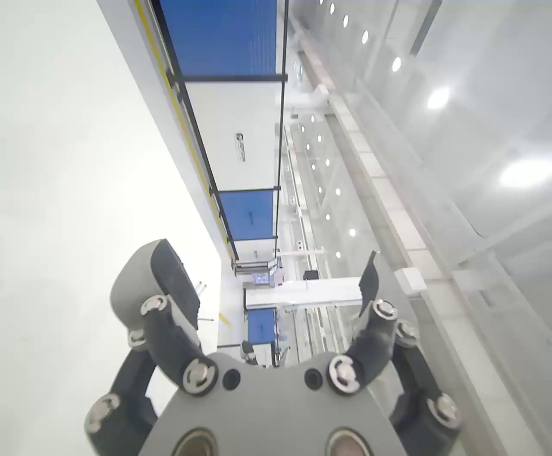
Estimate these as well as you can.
Question: Estimate how far the surface at (362, 92) lies from the surface at (292, 299) in the physical scene. Give it in meters. Roughly is fine. Leave out the unit.
Answer: 4.7

Question: hey which is further back, the surface at (219, 139) or the surface at (292, 299)
Answer: surface at (292, 299)

Question: Depth to the surface at (362, 92), please. Give it in meters. Roughly is fine. Leave out the unit.
Answer: 4.2

Question: how far apart the surface at (332, 19) and the surface at (285, 156)
Give it in meters. Roughly is fine. Leave out the unit.
Answer: 3.4

Question: Between the surface at (186, 78) and the surface at (285, 156), which is at greater depth?
Answer: surface at (285, 156)

